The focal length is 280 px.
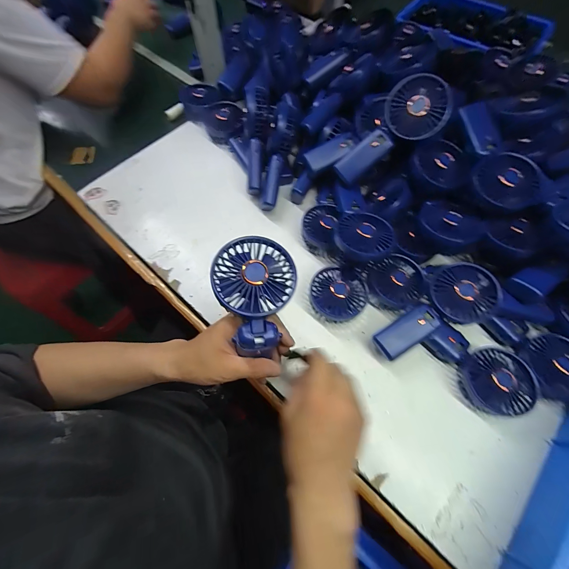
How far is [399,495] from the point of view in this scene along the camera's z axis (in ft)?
1.130

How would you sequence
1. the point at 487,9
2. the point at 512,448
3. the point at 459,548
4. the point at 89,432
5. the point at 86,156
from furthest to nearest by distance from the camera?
1. the point at 487,9
2. the point at 86,156
3. the point at 512,448
4. the point at 459,548
5. the point at 89,432

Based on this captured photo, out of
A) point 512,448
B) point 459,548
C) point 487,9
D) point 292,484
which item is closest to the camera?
point 292,484

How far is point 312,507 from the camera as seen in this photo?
24.2 centimetres

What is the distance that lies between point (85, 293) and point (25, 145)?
61.8 centimetres

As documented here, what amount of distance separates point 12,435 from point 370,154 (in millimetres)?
526

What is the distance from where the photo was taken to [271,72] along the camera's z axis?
560mm

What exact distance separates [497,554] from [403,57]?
71.5 cm

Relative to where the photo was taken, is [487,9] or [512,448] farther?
[487,9]

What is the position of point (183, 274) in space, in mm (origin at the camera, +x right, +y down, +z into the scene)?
(-171, -18, 470)

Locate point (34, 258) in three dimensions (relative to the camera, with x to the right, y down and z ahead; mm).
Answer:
(-814, -85, 905)

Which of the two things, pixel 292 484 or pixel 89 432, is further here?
pixel 89 432

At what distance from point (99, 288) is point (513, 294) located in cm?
125.1

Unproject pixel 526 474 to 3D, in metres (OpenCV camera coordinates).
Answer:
(0.312, 0.245, 0.357)

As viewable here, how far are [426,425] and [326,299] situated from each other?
0.735 feet

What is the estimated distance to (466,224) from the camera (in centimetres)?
40.1

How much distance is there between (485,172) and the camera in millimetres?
392

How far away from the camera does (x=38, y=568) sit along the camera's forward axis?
0.173 metres

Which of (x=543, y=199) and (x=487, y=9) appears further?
(x=487, y=9)

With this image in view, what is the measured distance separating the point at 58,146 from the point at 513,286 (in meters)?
0.981

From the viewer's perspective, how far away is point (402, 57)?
1.552 feet

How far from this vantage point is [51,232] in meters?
0.896

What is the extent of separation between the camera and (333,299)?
0.414 meters
